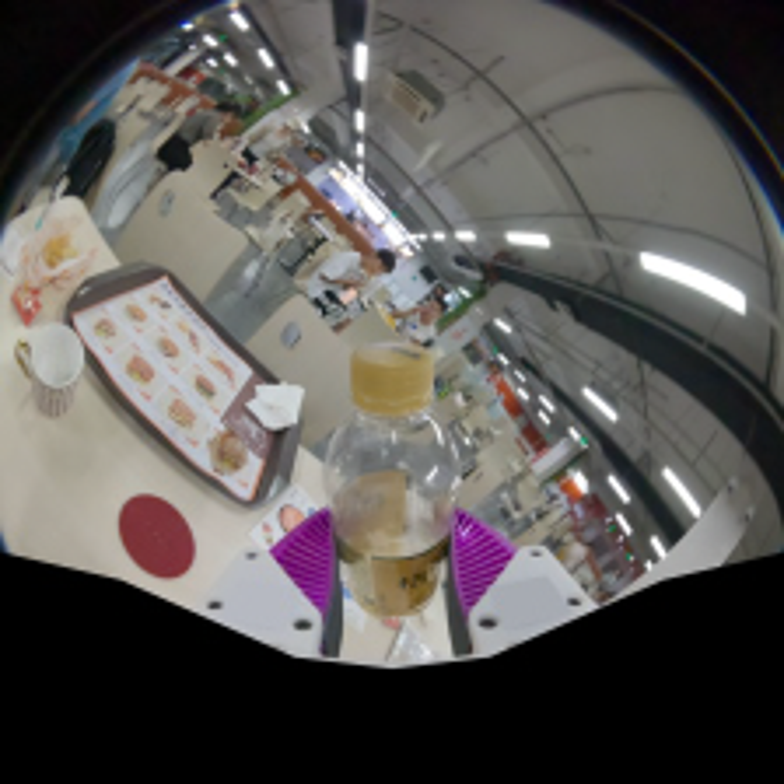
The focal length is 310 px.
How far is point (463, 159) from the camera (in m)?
3.822
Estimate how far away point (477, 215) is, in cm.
525.5
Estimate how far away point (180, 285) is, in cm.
44.9
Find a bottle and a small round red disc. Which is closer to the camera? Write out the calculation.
Bottle: pixel (390, 470), depth ≈ 9.2 cm
Small round red disc: pixel (166, 544), depth ≈ 20.6 cm
Depths: 9.2 < 20.6
Closer to the camera: bottle
